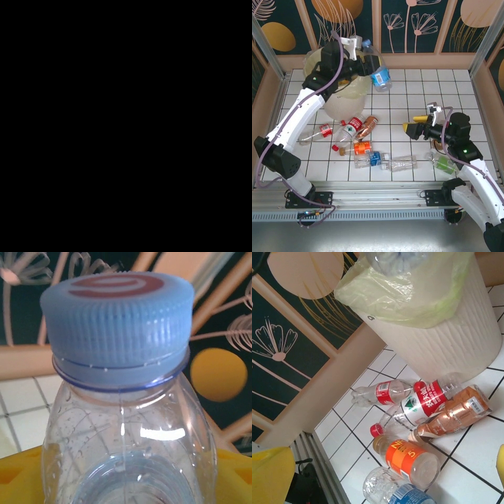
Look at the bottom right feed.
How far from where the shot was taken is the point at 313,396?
2.669ft

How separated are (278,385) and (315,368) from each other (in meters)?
0.138

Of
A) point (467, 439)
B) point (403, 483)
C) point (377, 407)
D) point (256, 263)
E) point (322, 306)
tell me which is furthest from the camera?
point (322, 306)

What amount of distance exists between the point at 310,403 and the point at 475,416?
0.642 m

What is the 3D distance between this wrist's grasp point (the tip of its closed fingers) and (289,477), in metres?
0.047

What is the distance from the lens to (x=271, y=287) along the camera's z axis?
2.252 feet

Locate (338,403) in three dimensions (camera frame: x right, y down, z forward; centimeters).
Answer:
(-14.5, 9.5, 77.1)

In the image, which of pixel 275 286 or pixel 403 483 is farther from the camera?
pixel 275 286

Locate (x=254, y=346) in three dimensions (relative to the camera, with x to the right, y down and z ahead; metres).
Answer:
(-0.401, -0.103, 0.695)

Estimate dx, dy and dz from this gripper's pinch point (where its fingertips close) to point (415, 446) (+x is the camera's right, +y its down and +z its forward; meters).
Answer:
(0.058, 0.084, 0.265)

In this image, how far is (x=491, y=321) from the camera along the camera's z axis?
396 mm

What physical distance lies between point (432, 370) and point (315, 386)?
0.526 meters

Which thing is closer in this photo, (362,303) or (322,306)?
(362,303)

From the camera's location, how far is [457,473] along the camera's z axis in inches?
12.88

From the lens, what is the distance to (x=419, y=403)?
40.6cm

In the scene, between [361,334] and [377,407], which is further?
[361,334]

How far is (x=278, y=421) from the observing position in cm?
77.3

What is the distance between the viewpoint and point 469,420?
1.098 feet

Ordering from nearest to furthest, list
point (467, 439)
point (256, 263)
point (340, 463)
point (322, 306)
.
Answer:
point (467, 439), point (340, 463), point (256, 263), point (322, 306)

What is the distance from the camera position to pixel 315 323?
771 millimetres

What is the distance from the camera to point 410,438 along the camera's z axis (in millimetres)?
401

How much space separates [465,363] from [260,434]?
722mm

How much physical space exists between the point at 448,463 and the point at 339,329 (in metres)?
0.635

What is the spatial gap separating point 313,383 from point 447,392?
1.851ft

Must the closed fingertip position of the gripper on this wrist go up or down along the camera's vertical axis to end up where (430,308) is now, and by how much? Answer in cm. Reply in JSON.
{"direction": "up", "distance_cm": 13.6}

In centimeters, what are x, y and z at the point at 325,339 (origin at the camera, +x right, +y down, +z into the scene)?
(-19.8, -14.6, 79.7)

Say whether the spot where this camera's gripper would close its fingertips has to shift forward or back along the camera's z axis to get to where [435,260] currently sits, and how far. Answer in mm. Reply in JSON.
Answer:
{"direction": "forward", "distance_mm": 167}
